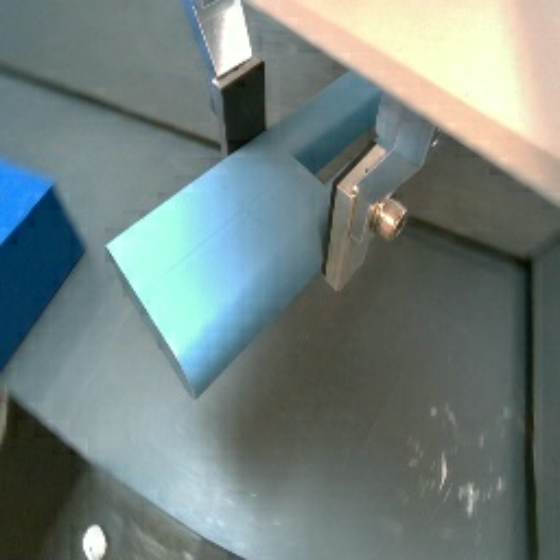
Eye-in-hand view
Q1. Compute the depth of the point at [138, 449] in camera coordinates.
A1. About 192 millimetres

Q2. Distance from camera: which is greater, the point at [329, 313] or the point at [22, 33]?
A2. The point at [22, 33]

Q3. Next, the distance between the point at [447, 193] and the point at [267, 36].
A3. About 170 millimetres

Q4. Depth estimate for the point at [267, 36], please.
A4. About 277 millimetres

